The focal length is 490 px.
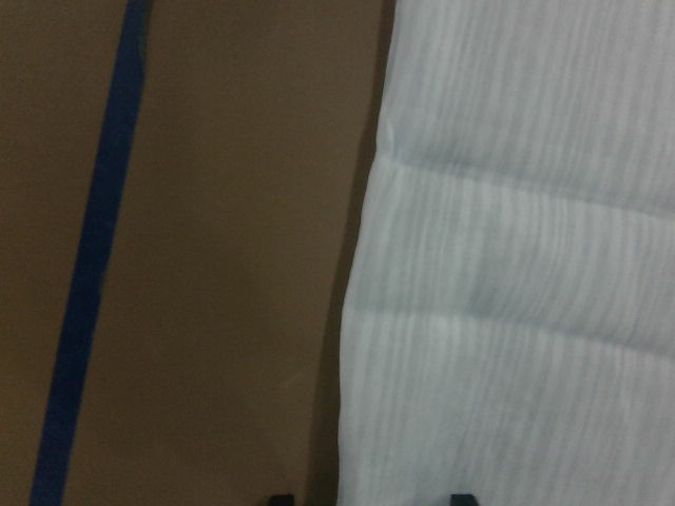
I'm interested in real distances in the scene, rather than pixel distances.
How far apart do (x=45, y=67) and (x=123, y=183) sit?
1.60 inches

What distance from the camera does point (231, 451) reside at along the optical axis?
0.476ft

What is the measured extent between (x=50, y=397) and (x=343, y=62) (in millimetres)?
131

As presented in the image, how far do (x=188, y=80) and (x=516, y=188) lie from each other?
10.0 centimetres

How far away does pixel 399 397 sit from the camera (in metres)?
0.14

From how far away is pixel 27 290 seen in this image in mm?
144

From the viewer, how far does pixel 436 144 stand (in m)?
0.14

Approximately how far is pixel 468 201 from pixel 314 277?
4.9 cm

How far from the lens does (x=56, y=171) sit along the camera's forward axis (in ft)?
0.47

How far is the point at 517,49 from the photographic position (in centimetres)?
14.2

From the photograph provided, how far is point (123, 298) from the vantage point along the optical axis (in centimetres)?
14.4

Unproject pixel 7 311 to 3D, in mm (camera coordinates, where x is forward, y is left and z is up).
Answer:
(144, 97, -16)

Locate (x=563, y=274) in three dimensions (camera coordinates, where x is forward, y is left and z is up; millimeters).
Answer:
(141, -65, -5)

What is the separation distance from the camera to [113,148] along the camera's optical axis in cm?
14.3

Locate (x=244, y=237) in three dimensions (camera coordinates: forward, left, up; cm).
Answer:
(14.3, 2.7, 0.5)

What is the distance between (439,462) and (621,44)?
13.3 cm

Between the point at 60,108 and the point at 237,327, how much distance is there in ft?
0.27

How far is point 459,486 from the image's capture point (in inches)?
5.64
